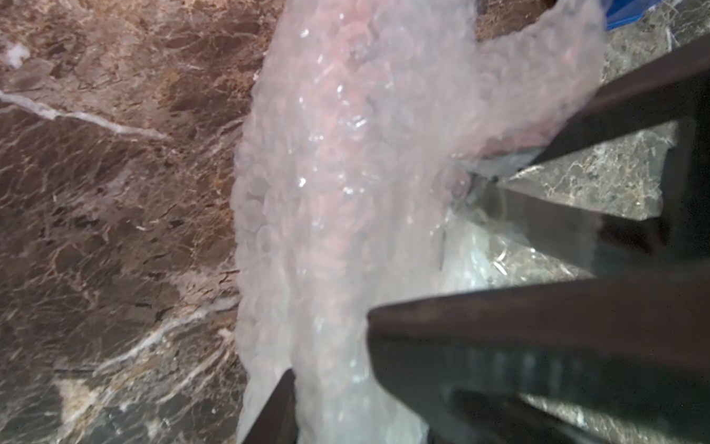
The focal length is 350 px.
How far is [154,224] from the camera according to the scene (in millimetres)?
144

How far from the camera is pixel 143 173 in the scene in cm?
14.3

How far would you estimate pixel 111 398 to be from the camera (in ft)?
0.458

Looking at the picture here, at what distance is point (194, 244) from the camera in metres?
0.148

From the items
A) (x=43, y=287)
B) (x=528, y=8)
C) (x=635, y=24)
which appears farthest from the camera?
(x=635, y=24)

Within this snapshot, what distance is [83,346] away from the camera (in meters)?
0.137

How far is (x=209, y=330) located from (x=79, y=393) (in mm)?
46

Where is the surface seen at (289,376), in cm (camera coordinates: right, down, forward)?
(-1.6, 3.6, 9.4)

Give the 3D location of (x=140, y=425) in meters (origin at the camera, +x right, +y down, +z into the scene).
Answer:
(-0.080, 0.070, 0.142)

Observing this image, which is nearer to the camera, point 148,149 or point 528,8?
point 148,149

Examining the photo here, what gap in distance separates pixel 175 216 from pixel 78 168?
0.038 metres

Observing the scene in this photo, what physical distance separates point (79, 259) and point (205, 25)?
10.1cm

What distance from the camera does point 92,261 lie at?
13.8 cm

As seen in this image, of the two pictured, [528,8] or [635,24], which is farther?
[635,24]

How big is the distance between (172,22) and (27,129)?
0.066 metres

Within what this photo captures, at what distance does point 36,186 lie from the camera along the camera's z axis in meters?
0.133

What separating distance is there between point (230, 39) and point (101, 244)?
0.094 meters

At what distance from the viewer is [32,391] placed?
0.133m

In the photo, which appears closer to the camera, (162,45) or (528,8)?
(162,45)

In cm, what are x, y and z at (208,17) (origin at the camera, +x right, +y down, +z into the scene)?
(-6.5, -8.5, 15.0)

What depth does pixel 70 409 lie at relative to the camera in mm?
136

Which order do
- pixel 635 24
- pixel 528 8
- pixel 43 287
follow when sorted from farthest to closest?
pixel 635 24, pixel 528 8, pixel 43 287

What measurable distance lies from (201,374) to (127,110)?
0.339ft
